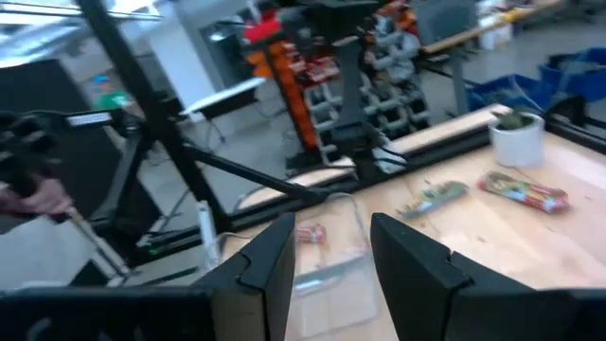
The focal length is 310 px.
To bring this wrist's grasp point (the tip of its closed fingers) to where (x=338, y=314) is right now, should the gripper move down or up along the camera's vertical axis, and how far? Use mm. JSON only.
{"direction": "down", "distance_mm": 181}

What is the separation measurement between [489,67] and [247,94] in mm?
2902

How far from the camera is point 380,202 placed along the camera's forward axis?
61.9cm

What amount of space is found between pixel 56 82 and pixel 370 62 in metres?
2.471

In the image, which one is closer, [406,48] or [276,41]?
[406,48]

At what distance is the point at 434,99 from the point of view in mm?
3207

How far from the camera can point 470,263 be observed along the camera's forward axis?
68mm

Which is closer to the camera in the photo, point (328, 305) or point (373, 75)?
point (328, 305)

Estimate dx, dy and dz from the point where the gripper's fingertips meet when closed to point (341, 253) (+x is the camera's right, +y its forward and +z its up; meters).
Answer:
(0.054, 0.423, -0.122)

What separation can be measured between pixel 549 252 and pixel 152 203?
3296 mm

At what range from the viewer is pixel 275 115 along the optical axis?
271.4 centimetres

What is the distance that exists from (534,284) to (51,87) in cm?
312.8

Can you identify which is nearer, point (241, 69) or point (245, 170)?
point (245, 170)

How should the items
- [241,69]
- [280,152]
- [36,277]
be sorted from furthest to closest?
[241,69] → [280,152] → [36,277]

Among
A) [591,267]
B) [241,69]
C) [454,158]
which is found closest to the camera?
[591,267]

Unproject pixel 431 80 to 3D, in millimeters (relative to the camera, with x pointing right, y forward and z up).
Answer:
(1559, 3742, 1119)

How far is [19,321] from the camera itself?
3.5 cm

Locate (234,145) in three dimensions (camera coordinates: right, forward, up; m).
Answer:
(-1.001, 4.390, 0.384)

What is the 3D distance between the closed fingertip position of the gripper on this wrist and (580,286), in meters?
0.391

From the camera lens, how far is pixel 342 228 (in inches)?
23.35

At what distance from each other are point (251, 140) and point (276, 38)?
2091 millimetres

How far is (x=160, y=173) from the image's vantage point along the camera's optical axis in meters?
4.144

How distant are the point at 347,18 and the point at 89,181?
9.102 ft

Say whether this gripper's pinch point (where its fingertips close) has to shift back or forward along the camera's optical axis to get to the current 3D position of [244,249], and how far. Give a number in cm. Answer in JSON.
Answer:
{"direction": "back", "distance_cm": 3.4}

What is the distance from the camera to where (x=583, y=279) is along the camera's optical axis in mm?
344

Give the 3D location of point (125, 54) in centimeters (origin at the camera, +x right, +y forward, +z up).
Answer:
(-32.8, 55.7, 21.6)

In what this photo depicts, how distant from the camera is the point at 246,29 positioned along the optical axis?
243.0cm
